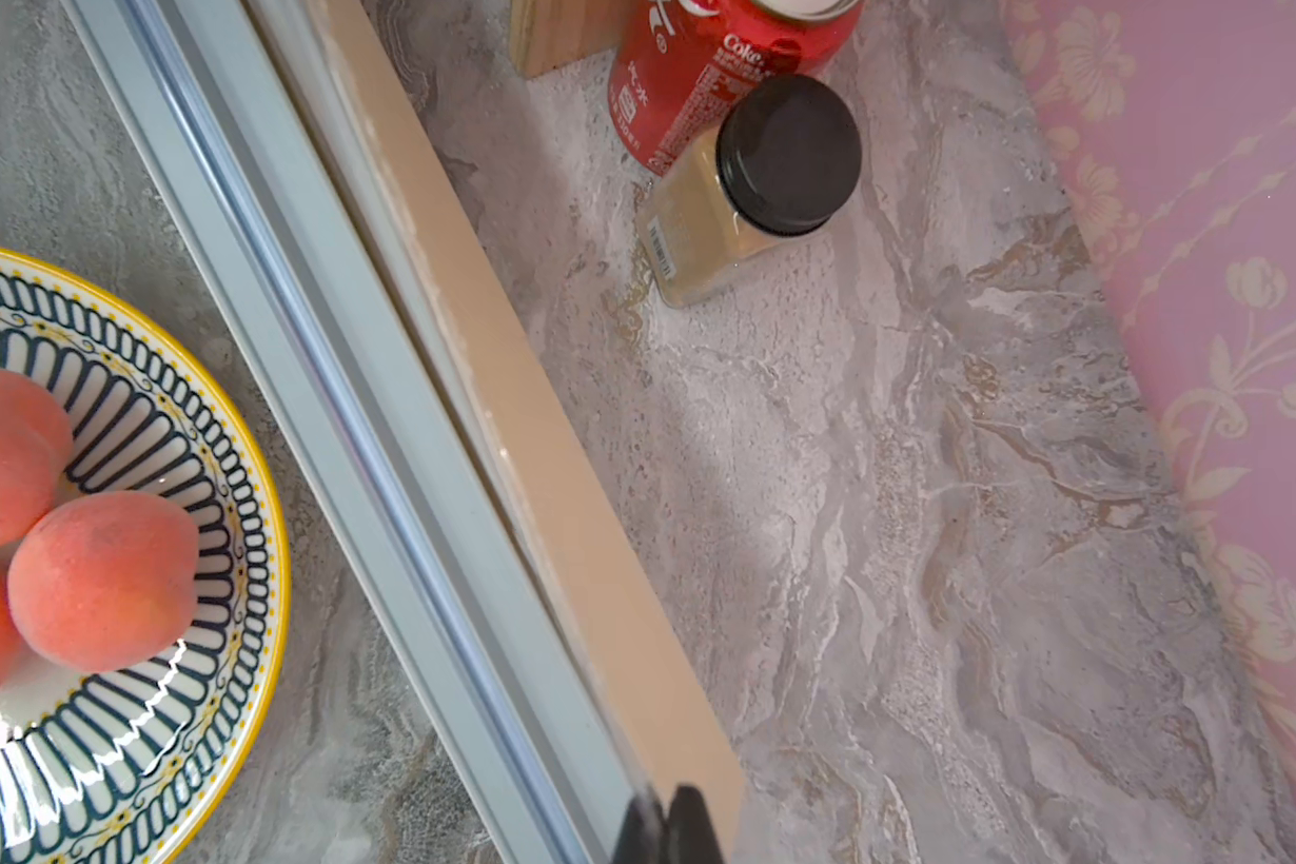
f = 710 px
Input: Is the black-lidded jar @ (x=757, y=183)'s width under 4.1 inches? True or false?
Output: true
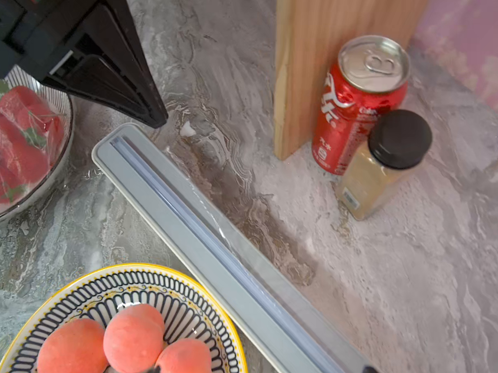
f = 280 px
Input: Is the red can @ (x=365, y=89)'s width under 1 inch? True or false?
Output: false
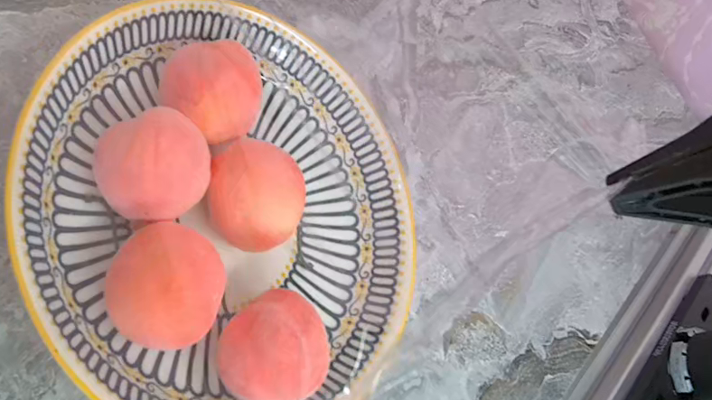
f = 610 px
Input: Is the plate @ (x=345, y=263)'s width under 11 inches? True or false?
Output: true
